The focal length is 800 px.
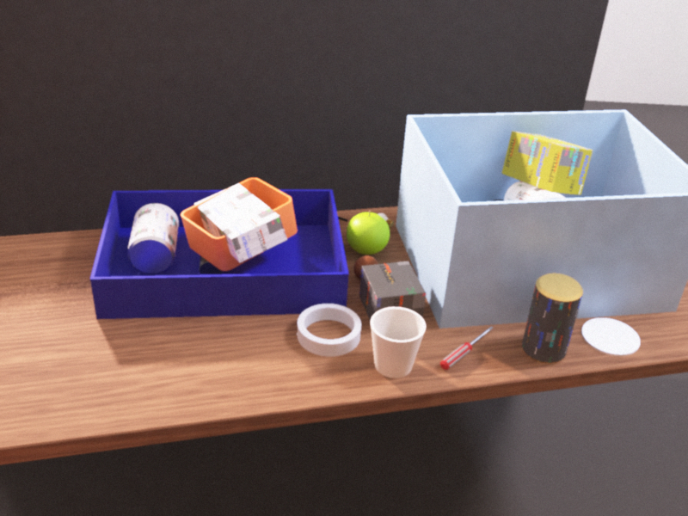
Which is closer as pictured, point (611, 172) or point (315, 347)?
point (315, 347)

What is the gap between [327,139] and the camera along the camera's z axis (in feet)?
5.56

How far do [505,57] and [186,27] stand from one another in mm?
663

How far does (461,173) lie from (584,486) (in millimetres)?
907

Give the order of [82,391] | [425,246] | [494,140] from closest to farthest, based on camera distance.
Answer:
[82,391] < [425,246] < [494,140]

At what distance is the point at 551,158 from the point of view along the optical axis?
4.230 ft

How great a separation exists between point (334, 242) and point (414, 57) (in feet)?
1.64

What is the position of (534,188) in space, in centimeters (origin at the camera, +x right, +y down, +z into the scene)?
(31.6, -11.5, 132.5)

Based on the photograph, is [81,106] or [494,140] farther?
[81,106]

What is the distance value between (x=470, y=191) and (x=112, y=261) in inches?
25.26

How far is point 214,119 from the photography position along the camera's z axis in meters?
1.61

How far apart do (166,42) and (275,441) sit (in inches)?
38.69

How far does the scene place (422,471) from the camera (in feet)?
6.24

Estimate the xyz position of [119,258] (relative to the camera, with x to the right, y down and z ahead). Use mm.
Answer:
(-376, 1, 1335)

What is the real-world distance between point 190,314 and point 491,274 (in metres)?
0.46

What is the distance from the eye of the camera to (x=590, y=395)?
215.1cm

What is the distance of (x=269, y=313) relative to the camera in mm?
1234

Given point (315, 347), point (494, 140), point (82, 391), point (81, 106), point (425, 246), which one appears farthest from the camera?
point (81, 106)

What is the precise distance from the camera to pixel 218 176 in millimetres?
1683

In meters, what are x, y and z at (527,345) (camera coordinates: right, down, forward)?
(0.271, 0.129, 1.177)

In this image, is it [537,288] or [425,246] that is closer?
[537,288]

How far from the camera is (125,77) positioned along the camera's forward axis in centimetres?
151.9

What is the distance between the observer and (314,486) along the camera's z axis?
6.063ft
